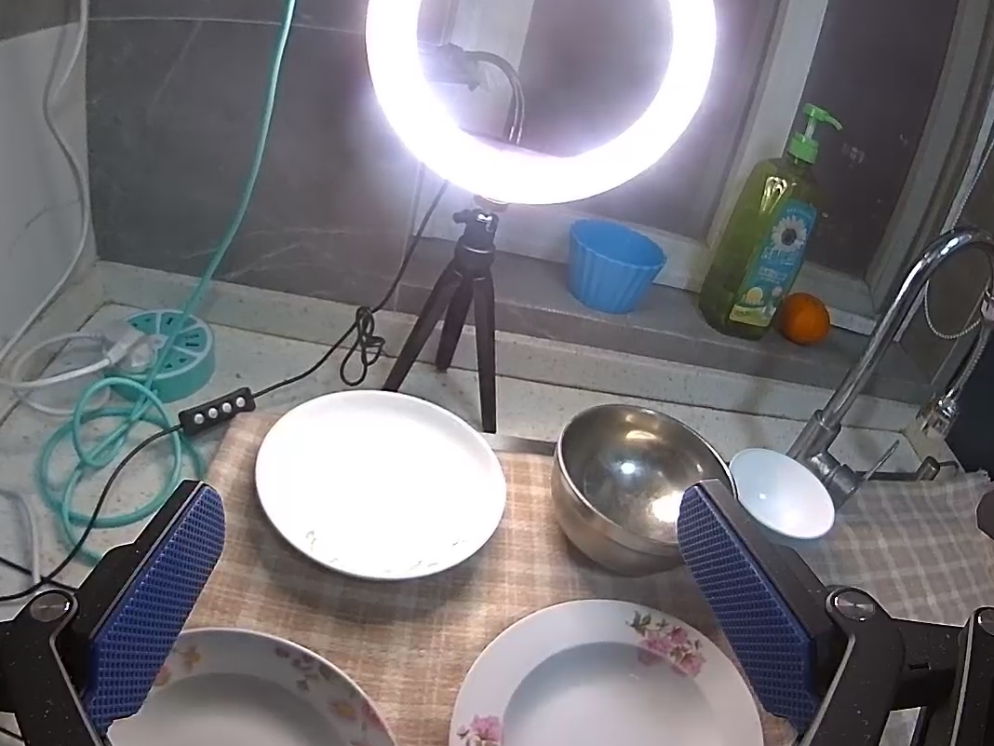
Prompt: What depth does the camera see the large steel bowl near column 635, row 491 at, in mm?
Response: Estimated at 425 mm.

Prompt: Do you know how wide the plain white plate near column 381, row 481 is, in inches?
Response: 7.1 in or so.

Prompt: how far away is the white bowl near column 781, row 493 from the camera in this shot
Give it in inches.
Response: It's about 16.7 in away.

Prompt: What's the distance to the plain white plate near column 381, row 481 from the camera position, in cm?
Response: Its depth is about 42.5 cm.

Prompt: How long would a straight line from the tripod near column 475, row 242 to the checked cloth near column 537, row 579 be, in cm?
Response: Best guess: 26.3 cm.

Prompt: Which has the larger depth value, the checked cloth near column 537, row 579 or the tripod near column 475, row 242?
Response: The tripod, by depth.

